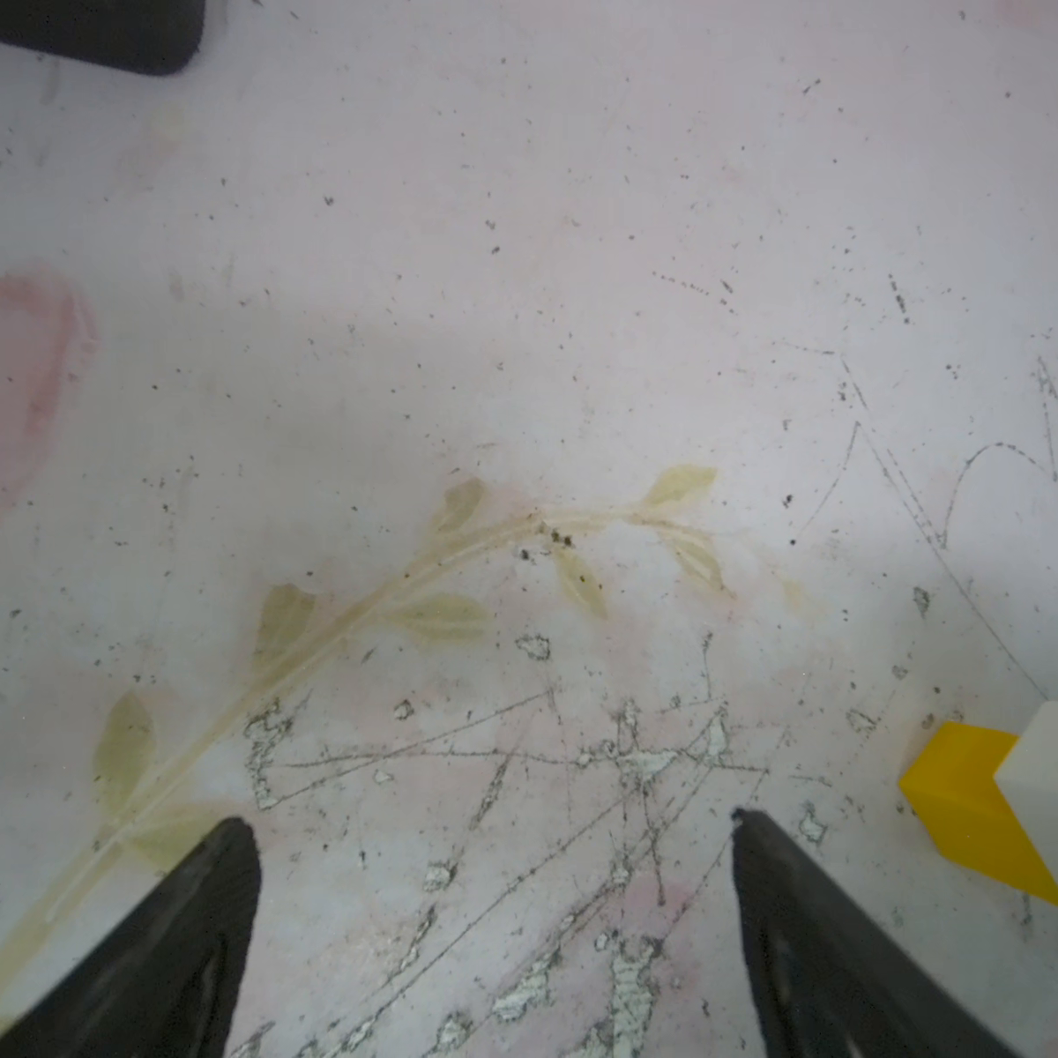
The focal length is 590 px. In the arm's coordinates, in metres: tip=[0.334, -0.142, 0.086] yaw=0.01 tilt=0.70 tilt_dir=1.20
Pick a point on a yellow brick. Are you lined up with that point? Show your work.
Yellow brick: at (949, 787)
Going straight down, the gripper lands at: (419, 759)
Gap right in the image ~ 0.169 m
Gap up in the image ~ -0.016 m
Image right, in the arm's axes = (cos(yaw), sin(yaw)) = (cos(0.01), sin(0.01)) = (1.000, 0.010)
Image up, in the arm's axes = (-sin(yaw), cos(yaw)) = (-0.010, 1.000)
Move = gap right * image right + gap up * image up = 0.169 * (1.000, 0.010) + (-0.016) * (-0.010, 1.000) = (0.169, -0.014) m
Goal = tip + move = (0.334, -0.142) + (0.169, -0.014) = (0.503, -0.156) m
Distance to move = sqrt(0.169**2 + (-0.014)**2) = 0.170 m
Lined up (within 0.02 m)? 0.170 >= 0.02, so no
